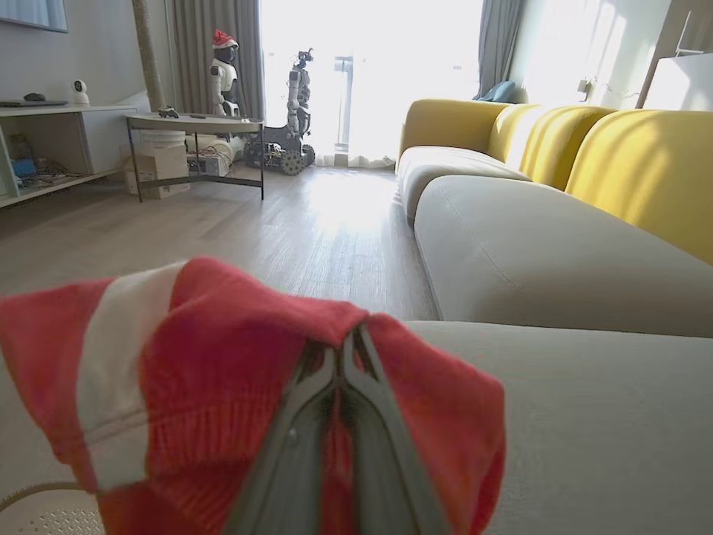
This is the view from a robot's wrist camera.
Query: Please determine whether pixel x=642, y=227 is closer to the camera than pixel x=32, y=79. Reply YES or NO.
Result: YES
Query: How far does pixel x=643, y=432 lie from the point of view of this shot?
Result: Measured from the camera, pixel x=643, y=432 is 0.34 m away.
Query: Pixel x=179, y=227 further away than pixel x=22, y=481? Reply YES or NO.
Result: YES
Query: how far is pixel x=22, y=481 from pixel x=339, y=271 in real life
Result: distance from pixel x=339, y=271 to pixel x=22, y=481 is roughly 1.10 m
